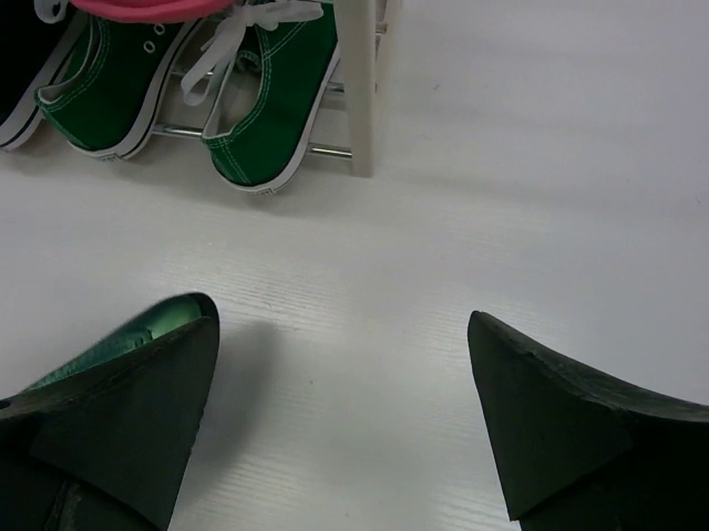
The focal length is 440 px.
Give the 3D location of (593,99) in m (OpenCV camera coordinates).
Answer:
(0.207, -0.148, 0.379)

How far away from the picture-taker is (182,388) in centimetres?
11.9

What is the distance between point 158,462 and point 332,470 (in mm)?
249

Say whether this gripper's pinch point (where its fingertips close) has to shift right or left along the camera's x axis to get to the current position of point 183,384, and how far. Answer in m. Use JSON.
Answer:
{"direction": "left", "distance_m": 0.043}

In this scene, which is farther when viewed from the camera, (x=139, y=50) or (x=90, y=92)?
(x=139, y=50)

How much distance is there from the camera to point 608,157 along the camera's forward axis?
1.206ft

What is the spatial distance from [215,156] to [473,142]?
0.711 ft

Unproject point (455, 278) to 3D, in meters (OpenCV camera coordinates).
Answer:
(0.080, 0.008, 0.353)

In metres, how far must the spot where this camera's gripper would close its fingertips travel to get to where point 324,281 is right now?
0.210

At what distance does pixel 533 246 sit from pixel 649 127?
0.490 ft

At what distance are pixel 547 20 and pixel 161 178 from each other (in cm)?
37.8

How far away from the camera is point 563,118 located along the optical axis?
376 millimetres

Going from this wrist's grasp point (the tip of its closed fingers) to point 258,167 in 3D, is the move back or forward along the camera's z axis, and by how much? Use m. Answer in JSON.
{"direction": "forward", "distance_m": 0.153}

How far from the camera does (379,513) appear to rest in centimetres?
32.1

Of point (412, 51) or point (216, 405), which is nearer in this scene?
point (216, 405)

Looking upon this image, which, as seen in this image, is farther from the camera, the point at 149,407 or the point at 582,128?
the point at 582,128

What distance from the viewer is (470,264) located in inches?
13.97

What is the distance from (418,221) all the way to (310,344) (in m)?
0.133

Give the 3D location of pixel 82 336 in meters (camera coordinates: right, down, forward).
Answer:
(-0.226, 0.056, 0.358)

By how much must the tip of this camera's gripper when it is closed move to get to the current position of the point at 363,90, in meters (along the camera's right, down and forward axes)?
(0.009, -0.122, 0.102)

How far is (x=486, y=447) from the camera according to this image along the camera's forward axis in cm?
32.7

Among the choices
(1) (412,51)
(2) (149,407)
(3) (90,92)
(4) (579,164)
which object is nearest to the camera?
(2) (149,407)

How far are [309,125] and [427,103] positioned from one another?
0.383 feet

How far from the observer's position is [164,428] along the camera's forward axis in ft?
0.356

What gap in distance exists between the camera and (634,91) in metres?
0.378

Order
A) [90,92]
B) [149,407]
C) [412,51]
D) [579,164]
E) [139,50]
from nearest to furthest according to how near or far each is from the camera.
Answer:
[149,407], [90,92], [139,50], [579,164], [412,51]

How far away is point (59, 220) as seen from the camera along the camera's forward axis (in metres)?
0.379
